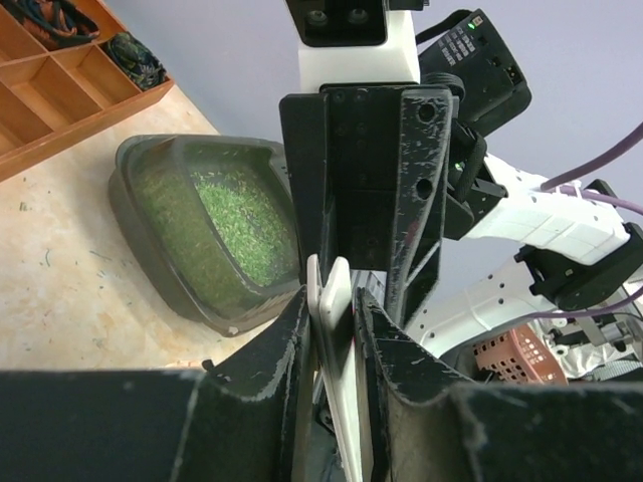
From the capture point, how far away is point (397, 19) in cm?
19.2

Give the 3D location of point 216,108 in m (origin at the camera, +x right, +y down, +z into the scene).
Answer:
(-0.205, -0.259, 0.856)

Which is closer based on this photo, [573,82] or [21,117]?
[21,117]

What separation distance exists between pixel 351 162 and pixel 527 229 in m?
0.247

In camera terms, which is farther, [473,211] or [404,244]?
[473,211]

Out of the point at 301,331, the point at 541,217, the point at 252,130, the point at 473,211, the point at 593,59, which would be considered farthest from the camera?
the point at 252,130

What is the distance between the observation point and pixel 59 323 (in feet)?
1.376

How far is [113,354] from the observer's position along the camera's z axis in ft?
1.454

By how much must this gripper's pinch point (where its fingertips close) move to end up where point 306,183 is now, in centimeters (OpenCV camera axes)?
(-1.1, -4.6, 5.2)

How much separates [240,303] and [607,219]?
1.269 feet

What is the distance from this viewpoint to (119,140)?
0.598m

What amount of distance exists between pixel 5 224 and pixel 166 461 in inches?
19.36

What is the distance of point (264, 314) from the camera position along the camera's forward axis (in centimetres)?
54.2

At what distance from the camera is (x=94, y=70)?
1.942ft

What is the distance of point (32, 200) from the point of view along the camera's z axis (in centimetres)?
46.0

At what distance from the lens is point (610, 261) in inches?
16.85

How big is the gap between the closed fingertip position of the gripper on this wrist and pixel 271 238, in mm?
598

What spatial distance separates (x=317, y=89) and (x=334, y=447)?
0.530 meters

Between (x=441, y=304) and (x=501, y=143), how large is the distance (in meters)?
0.351

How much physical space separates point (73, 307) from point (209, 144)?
27.2 centimetres

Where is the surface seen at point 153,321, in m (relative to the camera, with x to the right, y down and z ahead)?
(-0.191, 0.092, 0.497)

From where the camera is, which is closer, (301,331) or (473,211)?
(301,331)

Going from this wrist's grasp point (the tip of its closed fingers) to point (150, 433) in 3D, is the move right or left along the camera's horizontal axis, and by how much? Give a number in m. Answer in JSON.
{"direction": "left", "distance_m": 0.019}

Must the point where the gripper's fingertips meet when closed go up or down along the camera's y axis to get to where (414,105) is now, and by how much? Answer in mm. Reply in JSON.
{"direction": "up", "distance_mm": 78}

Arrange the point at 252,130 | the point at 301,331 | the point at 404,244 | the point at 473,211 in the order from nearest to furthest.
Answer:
the point at 301,331, the point at 404,244, the point at 473,211, the point at 252,130

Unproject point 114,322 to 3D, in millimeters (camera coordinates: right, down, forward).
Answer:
(-218, 86, 460)

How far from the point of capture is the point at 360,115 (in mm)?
202
